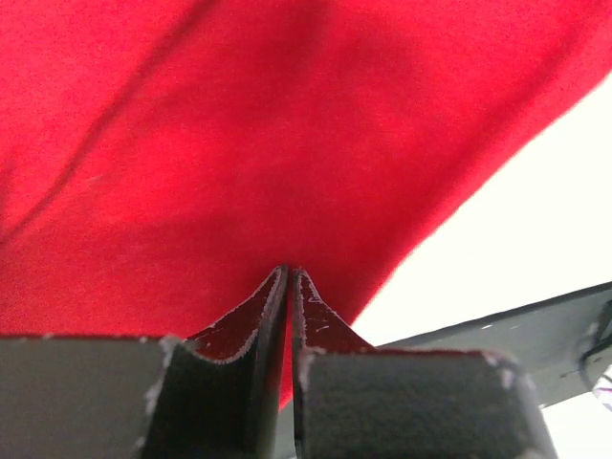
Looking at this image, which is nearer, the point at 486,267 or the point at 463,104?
the point at 463,104

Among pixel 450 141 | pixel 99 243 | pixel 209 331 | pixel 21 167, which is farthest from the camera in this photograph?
pixel 450 141

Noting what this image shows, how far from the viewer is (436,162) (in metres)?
0.153

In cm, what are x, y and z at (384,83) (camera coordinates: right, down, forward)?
(2.9, -5.3, 13.3)

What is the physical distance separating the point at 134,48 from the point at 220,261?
77mm

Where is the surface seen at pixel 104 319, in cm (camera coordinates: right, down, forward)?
(-7.5, 3.3, 13.9)

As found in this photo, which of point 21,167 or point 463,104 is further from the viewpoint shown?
point 463,104

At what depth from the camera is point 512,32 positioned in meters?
0.138

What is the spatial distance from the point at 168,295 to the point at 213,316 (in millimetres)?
20

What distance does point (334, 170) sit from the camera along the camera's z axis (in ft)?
0.463

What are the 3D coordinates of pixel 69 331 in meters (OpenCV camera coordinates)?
(-0.086, 0.036, 0.135)

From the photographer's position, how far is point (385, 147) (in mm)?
143

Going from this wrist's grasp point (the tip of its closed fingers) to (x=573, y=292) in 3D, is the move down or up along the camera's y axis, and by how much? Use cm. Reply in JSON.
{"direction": "down", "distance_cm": 2.3}

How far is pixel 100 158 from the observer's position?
116mm

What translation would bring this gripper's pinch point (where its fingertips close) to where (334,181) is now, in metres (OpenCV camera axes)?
(0.017, -0.037, -0.006)

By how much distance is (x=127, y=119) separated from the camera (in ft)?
0.372

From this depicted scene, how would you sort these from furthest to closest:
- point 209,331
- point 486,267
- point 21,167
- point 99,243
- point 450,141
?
point 486,267 → point 450,141 → point 99,243 → point 21,167 → point 209,331

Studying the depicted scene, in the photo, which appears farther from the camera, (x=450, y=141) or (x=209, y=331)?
(x=450, y=141)

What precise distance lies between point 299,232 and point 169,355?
0.382 feet

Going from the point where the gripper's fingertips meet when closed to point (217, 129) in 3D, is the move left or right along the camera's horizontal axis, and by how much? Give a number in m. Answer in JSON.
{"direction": "left", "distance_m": 0.023}

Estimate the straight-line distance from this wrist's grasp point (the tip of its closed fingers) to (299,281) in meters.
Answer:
0.026

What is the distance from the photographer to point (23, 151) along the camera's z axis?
10.7 cm

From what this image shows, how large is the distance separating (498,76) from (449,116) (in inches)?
0.95

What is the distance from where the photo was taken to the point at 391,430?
2.9 cm

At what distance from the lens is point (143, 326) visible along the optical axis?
145 mm

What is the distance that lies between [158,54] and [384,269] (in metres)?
0.122

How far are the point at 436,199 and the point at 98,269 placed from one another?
136 mm
